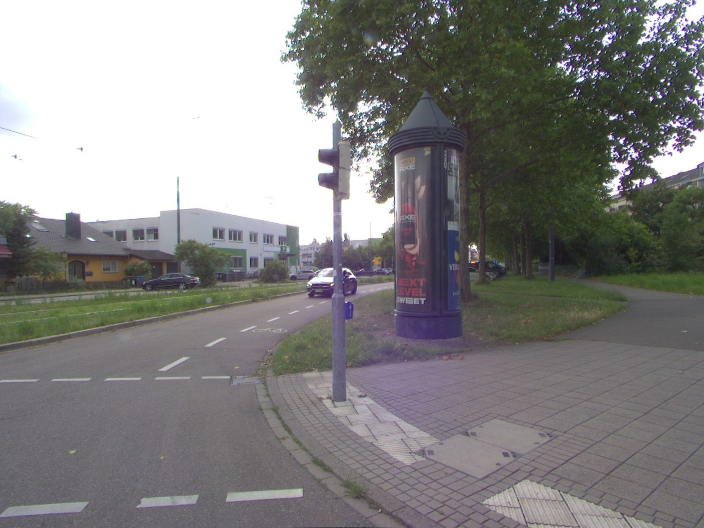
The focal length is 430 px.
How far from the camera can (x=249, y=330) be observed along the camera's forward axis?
35.5 ft

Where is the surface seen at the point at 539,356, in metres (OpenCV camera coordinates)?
(3.42, 1.62, 7.95)

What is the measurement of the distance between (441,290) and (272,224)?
6658 cm

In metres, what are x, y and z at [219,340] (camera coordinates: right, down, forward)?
(-2.89, 1.61, 9.34)

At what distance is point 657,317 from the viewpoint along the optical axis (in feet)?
43.7

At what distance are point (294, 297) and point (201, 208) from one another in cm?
3918

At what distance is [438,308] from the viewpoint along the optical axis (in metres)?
9.27

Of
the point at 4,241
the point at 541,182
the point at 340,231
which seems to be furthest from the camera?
the point at 4,241

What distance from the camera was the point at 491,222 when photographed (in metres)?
39.9

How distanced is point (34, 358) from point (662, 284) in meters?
27.2

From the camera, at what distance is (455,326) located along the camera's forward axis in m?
9.35

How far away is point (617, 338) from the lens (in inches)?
388

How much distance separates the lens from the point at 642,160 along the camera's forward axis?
15.4m

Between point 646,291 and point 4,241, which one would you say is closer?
point 646,291

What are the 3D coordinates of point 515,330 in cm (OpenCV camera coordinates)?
(402, 159, 1075)

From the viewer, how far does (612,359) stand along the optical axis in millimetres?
7510

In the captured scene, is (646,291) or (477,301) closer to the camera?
(477,301)

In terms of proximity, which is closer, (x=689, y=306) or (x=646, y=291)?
(x=689, y=306)

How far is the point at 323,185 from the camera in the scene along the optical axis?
5.00 metres

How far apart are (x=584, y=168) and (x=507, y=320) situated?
503 cm

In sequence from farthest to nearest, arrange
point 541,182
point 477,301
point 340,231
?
point 541,182, point 477,301, point 340,231

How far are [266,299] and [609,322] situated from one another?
13.6 m

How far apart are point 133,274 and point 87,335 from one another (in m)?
36.5
